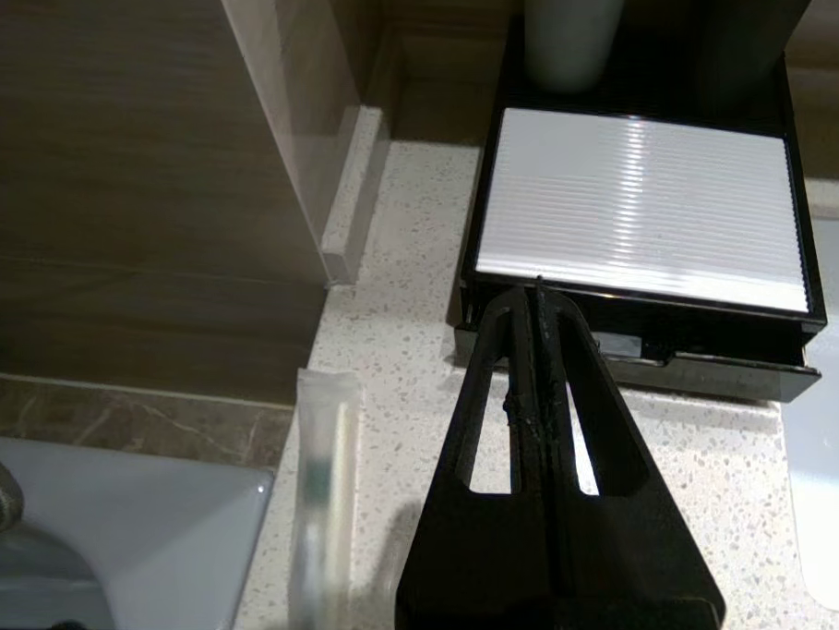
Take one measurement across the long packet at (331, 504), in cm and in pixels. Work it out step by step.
Physical size ~ 3.4 cm
Edge pixels: (295, 502), (354, 506)
Apparent size = sqrt((354 - 295)**2 + (506 - 502)**2) = 59 px
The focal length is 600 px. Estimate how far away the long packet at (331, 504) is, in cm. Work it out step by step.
Distance = focal length * physical size / apparent size = 600 * 3.4 / 59 = 34.6 cm
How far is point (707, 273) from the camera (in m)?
0.356
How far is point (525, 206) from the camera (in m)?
0.383
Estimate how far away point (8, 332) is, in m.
0.567
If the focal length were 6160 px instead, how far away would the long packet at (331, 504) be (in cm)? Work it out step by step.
Distance = focal length * physical size / apparent size = 6160 * 3.4 / 59 = 355.0 cm
